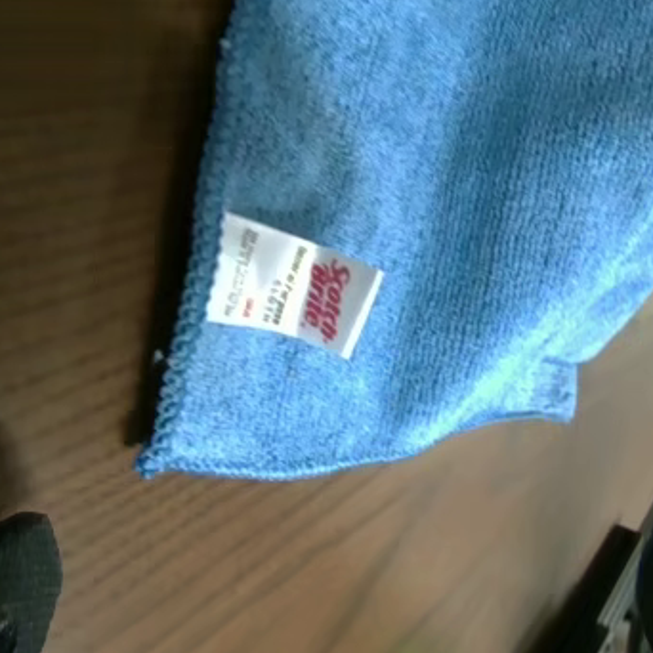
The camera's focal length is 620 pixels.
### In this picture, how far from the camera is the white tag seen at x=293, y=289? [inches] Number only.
5.0

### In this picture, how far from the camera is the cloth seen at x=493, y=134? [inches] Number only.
6.9

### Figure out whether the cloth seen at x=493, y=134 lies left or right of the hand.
right

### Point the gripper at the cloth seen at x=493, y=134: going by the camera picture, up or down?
up

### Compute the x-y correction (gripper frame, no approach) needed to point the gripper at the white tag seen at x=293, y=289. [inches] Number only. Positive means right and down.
(-0.4, -0.9)

